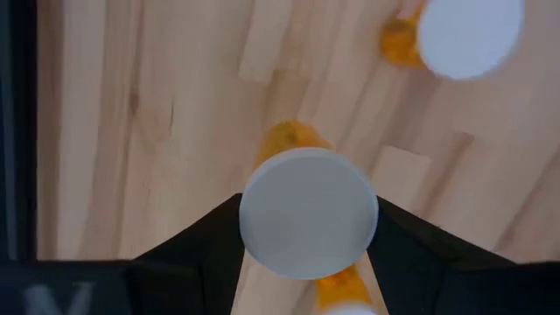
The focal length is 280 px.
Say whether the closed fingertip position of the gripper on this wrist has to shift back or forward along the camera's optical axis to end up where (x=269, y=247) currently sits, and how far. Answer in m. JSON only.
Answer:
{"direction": "back", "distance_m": 0.021}

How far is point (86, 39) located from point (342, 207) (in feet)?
0.655

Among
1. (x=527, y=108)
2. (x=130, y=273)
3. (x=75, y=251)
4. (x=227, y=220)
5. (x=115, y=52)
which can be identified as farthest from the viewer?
(x=75, y=251)

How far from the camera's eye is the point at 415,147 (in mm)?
216

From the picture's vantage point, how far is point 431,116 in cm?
20.8

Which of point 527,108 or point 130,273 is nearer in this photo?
point 130,273

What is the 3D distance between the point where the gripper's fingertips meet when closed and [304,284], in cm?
17.9

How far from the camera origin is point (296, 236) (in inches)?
3.47

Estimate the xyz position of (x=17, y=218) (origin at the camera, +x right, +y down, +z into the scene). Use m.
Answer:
(-0.204, 0.045, 0.217)

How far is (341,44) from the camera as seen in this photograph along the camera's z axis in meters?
0.189

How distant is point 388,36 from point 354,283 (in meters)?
0.179

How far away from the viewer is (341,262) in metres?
0.092

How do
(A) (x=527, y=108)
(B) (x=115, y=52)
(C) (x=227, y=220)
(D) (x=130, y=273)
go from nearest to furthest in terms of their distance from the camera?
1. (D) (x=130, y=273)
2. (C) (x=227, y=220)
3. (B) (x=115, y=52)
4. (A) (x=527, y=108)

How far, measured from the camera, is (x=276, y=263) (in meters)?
0.091

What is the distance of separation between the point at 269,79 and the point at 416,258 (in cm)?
15.5

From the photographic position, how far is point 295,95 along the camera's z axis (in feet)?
0.657

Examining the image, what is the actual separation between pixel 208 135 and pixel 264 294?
0.158m

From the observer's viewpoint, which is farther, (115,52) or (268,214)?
(115,52)

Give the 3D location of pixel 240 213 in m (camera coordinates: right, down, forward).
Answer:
(-0.013, 0.016, 0.086)

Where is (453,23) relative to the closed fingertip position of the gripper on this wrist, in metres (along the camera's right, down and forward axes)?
(0.067, -0.080, 0.016)

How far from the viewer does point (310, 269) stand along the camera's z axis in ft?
0.301

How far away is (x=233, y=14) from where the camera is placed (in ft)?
0.595

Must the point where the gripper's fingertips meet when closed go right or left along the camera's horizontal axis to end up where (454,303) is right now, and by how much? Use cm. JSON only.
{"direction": "right", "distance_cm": 2.6}

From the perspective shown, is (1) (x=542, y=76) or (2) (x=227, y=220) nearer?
(2) (x=227, y=220)

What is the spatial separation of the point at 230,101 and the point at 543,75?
0.224 m

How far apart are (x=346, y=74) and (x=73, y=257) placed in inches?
10.67

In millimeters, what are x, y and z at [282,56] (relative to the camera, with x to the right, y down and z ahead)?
(0, -70, 191)
